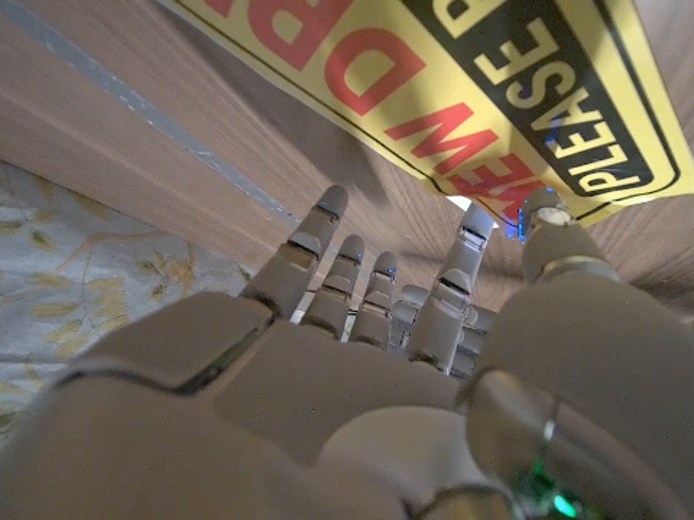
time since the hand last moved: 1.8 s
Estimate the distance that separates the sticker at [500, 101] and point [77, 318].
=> 437 millimeters
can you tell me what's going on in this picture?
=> a grey robot hand is reaching toward a yellow sign with red and black lettering on a wood-look surface, with a leaf-patterned cloth off to the left.
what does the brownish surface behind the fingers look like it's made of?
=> wood or wood-look board
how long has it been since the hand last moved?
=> 1.8 s
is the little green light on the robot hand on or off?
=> the little green light is on.
